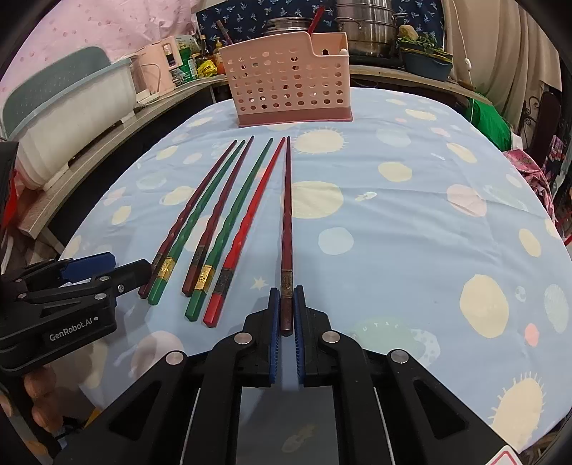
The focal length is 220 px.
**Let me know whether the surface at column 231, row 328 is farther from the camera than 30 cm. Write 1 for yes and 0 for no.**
0

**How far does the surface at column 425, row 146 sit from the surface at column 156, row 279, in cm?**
About 32 cm

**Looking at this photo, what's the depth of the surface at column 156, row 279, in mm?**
About 148 mm

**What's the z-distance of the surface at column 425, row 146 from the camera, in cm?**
About 22 cm

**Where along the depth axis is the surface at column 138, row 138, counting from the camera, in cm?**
About 54 cm

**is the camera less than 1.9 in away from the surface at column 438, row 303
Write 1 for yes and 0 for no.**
0

